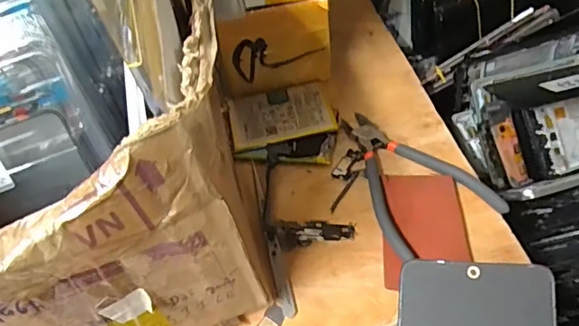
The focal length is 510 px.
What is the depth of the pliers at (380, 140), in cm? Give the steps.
Edges: (346, 123), (414, 259)
Physical span across the line of sight ~ 12.4 cm
Span in the image = sqrt((414 - 346)**2 + (259 - 123)**2) = 152 px
Distance from the camera = focal length * physical span / span in the image = 510 * 12.4 / 152 = 41.6 cm
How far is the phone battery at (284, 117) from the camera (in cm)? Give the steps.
Edges: (230, 127), (330, 105)
Physical span across the line of sight ~ 9.3 cm
Span in the image = sqrt((330 - 230)**2 + (127 - 105)**2) = 102 px
Distance from the camera = focal length * physical span / span in the image = 510 * 9.3 / 102 = 46.5 cm
